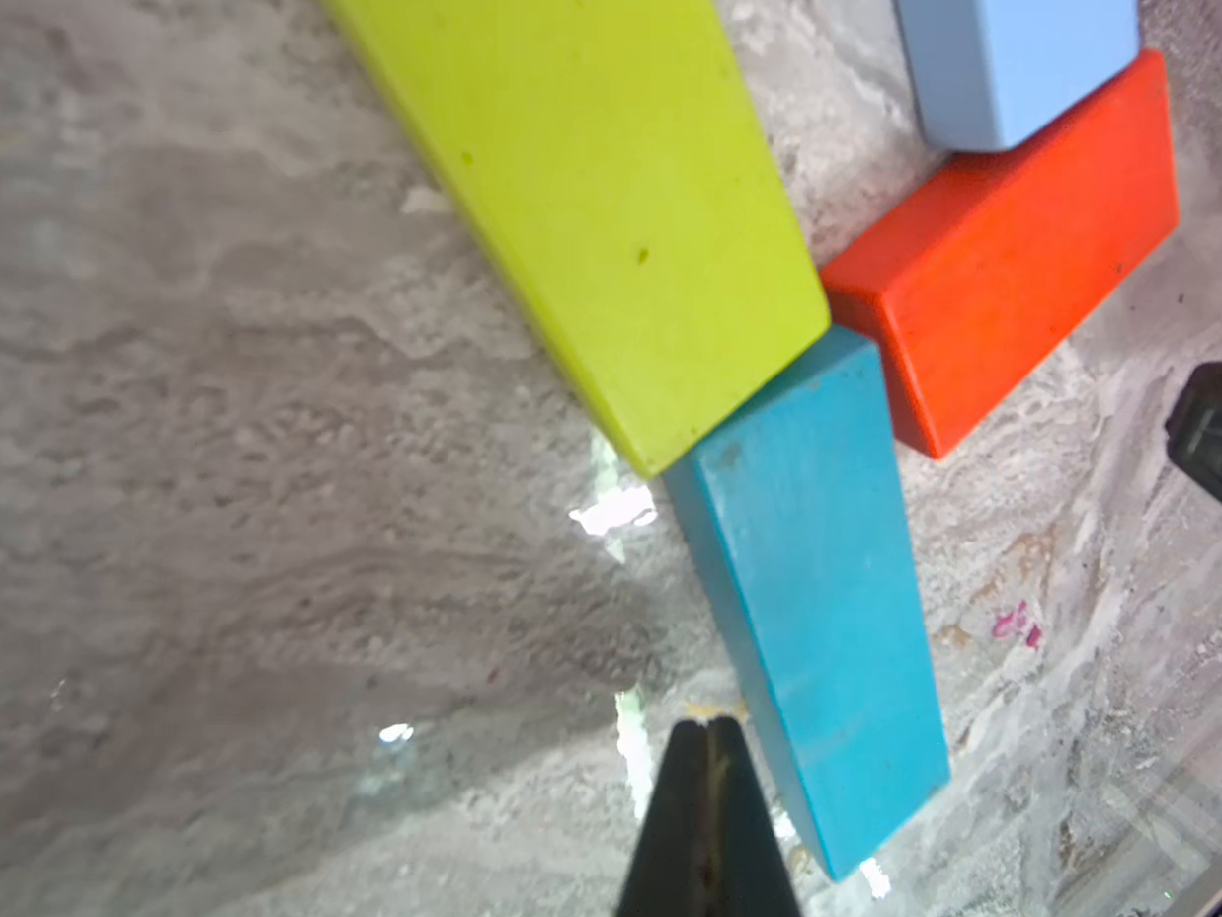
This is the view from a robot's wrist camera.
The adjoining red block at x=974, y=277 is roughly 3.2 centimetres across.
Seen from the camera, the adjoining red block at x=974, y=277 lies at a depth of 9.1 centimetres.
